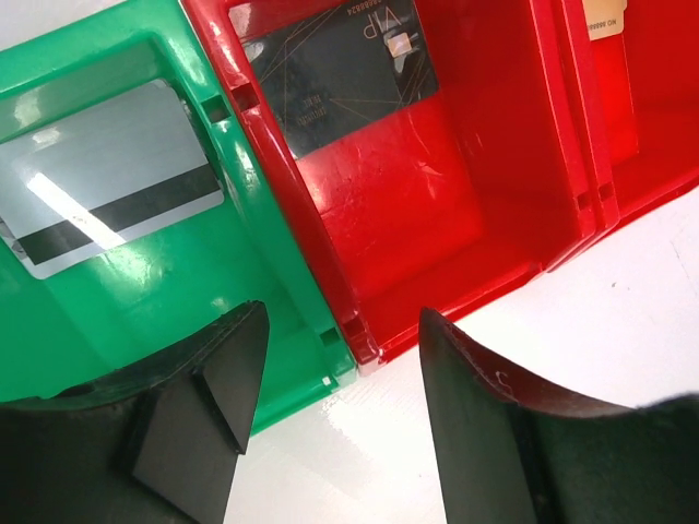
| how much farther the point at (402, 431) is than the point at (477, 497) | 221 millimetres. |
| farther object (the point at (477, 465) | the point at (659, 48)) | The point at (659, 48). |
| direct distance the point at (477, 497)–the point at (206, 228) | 176 millimetres. |
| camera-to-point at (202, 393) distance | 89 millimetres. |
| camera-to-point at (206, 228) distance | 212 millimetres. |
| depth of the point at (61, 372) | 194 millimetres. |
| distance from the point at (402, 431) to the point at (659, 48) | 281 millimetres. |
